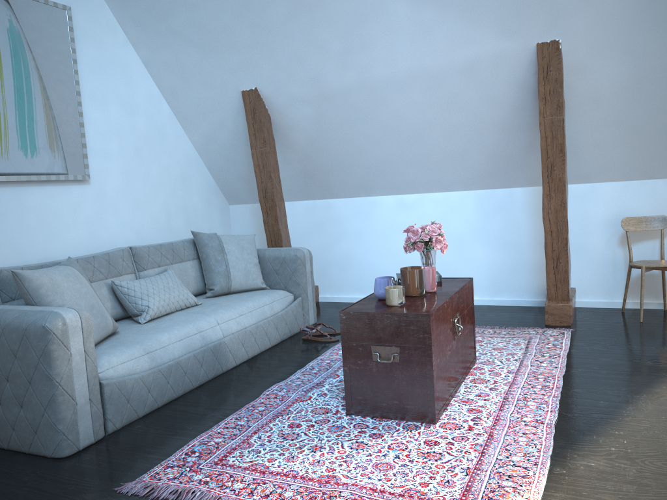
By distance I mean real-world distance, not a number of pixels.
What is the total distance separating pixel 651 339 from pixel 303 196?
3040 mm

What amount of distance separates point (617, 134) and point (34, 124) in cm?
388

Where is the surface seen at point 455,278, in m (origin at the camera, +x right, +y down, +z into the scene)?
(0.69, 0.16, 3.27)

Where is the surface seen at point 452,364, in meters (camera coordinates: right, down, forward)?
(0.57, 0.55, 2.79)

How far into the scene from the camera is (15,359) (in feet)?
7.94

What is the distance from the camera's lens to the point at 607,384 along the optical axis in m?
2.83

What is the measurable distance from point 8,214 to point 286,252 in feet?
6.06

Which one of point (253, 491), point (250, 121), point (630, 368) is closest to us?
point (253, 491)

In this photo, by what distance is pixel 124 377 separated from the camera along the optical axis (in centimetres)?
272

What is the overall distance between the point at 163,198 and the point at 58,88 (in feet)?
4.04

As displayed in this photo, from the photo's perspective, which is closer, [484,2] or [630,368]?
[630,368]

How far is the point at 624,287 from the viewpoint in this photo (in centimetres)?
434

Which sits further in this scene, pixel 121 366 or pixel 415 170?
pixel 415 170

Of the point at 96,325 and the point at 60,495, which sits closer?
the point at 60,495

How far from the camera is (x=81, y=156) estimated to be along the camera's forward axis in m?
4.04

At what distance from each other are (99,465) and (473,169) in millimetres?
3373

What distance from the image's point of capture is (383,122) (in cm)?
444

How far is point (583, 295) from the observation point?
446 cm

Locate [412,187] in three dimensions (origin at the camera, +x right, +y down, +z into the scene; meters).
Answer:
(0.67, -0.53, 4.86)

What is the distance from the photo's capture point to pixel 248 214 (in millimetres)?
5632

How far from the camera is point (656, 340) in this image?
137 inches

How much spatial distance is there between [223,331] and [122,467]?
4.08 feet

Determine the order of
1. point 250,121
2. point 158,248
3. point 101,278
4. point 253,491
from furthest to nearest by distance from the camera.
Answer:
1. point 250,121
2. point 158,248
3. point 101,278
4. point 253,491
